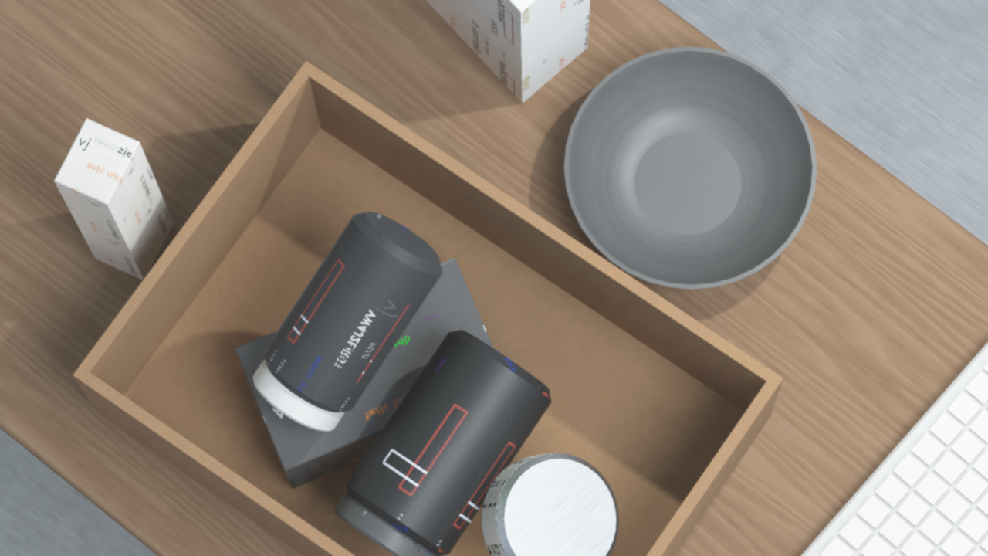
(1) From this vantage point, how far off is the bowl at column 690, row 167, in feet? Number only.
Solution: 7.3
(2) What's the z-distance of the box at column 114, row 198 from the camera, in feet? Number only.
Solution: 6.7
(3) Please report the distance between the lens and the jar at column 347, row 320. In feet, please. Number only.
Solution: 6.7
